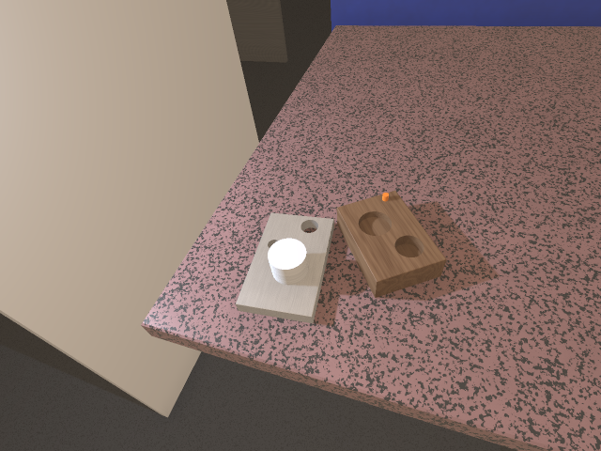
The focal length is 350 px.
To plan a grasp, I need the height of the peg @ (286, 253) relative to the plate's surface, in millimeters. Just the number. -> 27
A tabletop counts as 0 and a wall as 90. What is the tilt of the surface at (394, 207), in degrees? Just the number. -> 0
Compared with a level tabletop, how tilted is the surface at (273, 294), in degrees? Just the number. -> 0
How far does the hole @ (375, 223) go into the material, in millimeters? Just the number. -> 9
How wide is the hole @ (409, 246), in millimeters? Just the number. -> 28
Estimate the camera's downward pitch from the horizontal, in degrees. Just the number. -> 48
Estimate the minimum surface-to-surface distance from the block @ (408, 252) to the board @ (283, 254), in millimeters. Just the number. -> 4
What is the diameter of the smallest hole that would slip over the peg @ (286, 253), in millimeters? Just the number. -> 38
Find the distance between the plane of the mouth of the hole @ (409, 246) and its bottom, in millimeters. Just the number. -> 14
